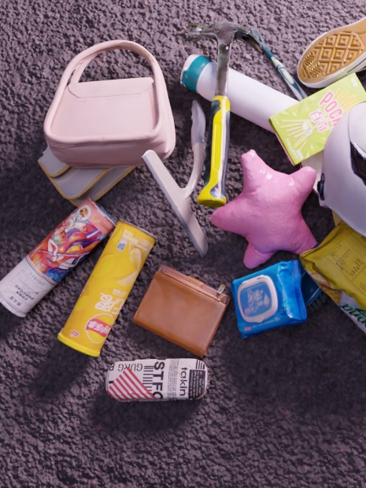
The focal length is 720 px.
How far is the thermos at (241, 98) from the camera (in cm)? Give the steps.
Opposite edges: (183, 63), (281, 111)
Actual size across the view ≈ 18.2 cm
Size in pixels = √((281 - 183)² + (111 - 63)²) = 109 px
Distance from the camera = focal length × actual size / size in pixels = 720 × 18.2 / 109 = 120.2 cm
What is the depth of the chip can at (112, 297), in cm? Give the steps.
Opposite edges: (137, 227), (75, 350)
Actual size across the view ≈ 22.0 cm
Size in pixels = √((137 - 75)² + (350 - 227)²) = 138 px
Distance from the camera = focal length × actual size / size in pixels = 720 × 22.0 / 138 = 114.8 cm
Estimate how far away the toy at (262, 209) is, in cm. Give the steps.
Opposite edges: (252, 149), (252, 269)
Actual size across the view ≈ 18.8 cm
Size in pixels = 269 - 149 = 120 px
Distance from the camera = focal length × actual size / size in pixels = 720 × 18.8 / 120 = 112.8 cm
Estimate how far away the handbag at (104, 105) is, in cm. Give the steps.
Opposite edges: (43, 124), (174, 124)
Actual size across the view ≈ 21.3 cm
Size in pixels = 174 - 43 = 131 px
Distance from the camera = focal length × actual size / size in pixels = 720 × 21.3 / 131 = 117.1 cm
